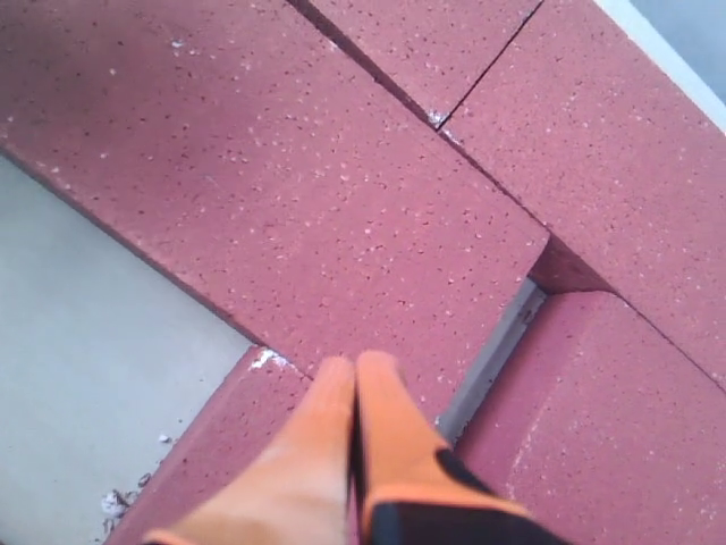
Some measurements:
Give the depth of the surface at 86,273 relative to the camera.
about 24.5 centimeters
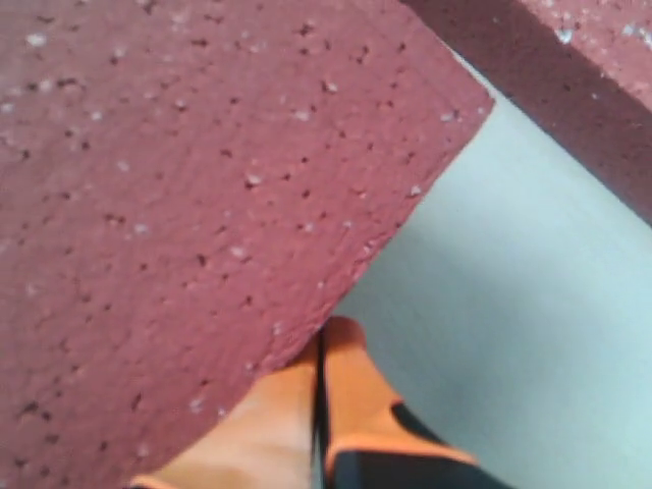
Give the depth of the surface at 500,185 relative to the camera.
about 19.2 centimeters
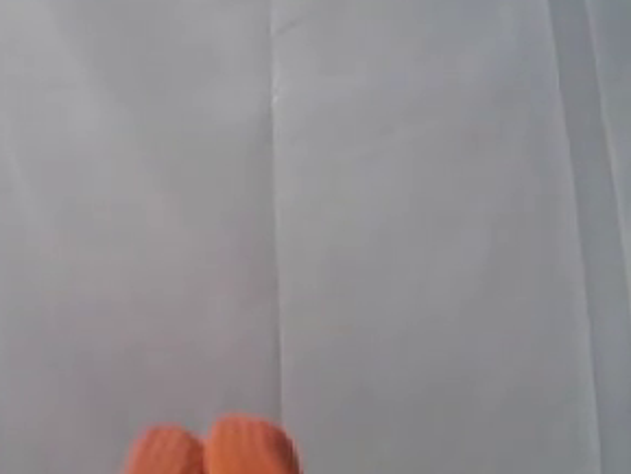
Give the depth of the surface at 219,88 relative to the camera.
about 67.5 centimeters
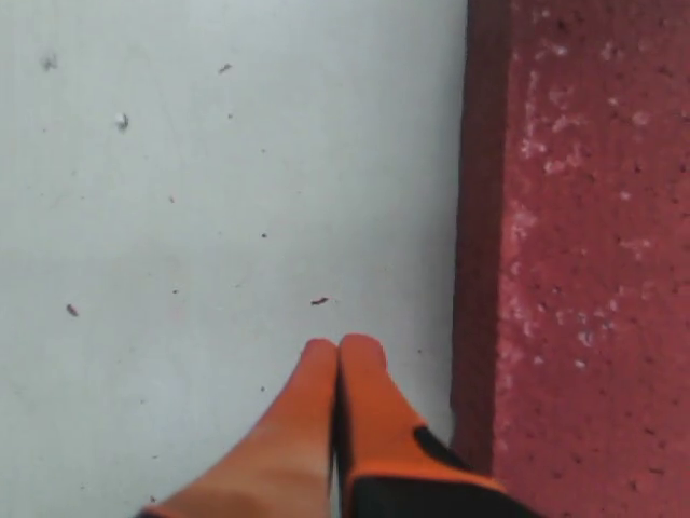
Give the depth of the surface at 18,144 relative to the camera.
about 17.2 centimeters
